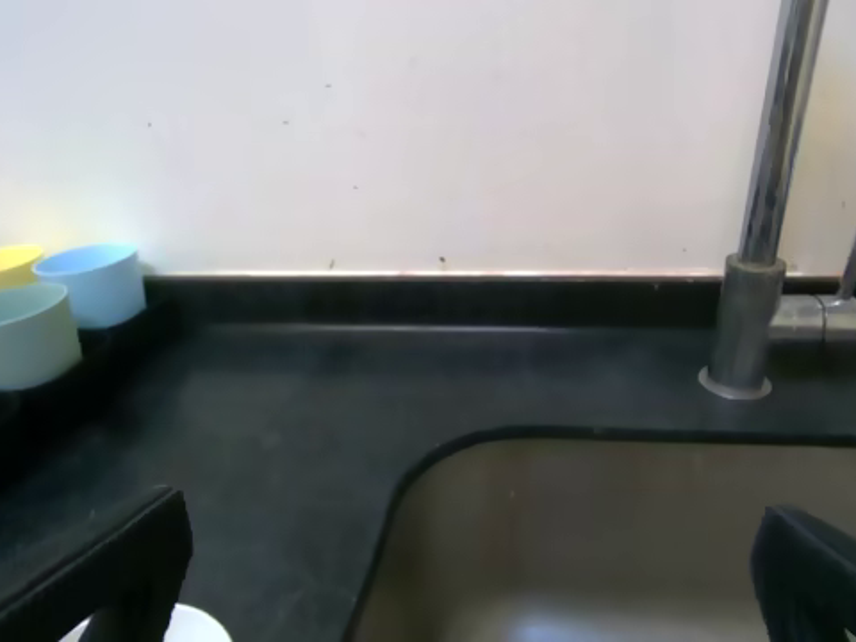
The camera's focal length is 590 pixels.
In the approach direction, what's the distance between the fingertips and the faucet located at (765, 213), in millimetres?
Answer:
about 275 millimetres
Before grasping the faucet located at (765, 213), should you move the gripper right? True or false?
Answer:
true
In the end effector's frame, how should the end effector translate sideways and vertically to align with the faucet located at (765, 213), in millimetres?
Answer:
right: 171 millimetres; down: 33 millimetres
